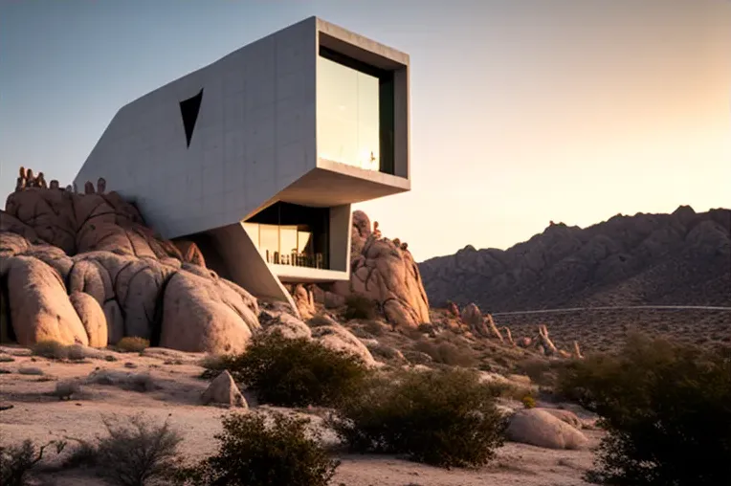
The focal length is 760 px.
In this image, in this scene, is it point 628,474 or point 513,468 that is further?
point 513,468

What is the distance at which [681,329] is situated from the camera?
209 ft

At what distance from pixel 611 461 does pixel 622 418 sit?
3.84 ft

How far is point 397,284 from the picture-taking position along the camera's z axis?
4753cm

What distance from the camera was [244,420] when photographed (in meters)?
9.19

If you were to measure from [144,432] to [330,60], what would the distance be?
26572 millimetres

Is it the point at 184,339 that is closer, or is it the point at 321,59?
the point at 184,339

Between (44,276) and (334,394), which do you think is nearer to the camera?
(334,394)

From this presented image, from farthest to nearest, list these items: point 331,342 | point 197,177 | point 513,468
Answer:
point 197,177 → point 331,342 → point 513,468

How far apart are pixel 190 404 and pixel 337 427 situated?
3.32 meters

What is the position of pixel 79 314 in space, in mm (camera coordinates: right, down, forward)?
(-8185, 2043, 21859)

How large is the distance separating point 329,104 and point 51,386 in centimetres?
2093

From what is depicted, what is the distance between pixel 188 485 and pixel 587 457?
7077mm

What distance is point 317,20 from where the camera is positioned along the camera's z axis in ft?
103

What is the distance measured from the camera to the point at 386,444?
11391mm

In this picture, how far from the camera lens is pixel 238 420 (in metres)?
9.22

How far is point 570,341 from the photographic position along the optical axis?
65.4m

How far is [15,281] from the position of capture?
21.4m

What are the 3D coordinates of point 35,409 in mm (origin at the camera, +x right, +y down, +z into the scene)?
(-4909, 2487, 11359)

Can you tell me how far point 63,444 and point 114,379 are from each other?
5.51 meters

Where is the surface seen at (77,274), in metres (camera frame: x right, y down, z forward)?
(-8.98, 0.97, 23.75)

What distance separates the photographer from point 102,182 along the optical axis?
40.8m

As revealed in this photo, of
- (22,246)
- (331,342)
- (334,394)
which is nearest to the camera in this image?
(334,394)
